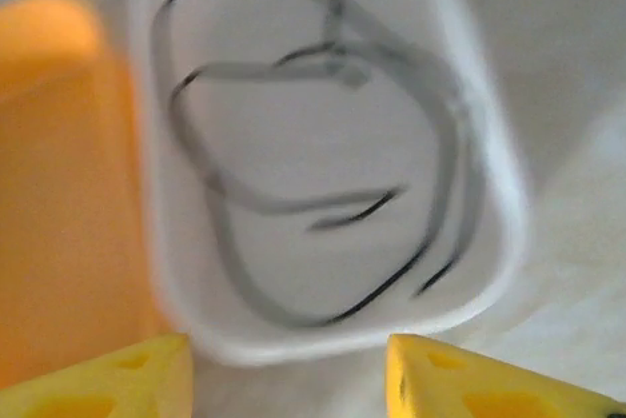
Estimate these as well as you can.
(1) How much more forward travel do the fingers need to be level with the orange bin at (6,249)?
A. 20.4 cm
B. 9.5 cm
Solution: A. 20.4 cm
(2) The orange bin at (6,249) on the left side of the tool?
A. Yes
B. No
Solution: A. Yes
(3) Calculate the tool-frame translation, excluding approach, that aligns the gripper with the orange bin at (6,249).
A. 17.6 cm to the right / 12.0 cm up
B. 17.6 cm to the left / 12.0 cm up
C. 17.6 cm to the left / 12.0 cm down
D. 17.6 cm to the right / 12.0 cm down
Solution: C. 17.6 cm to the left / 12.0 cm down
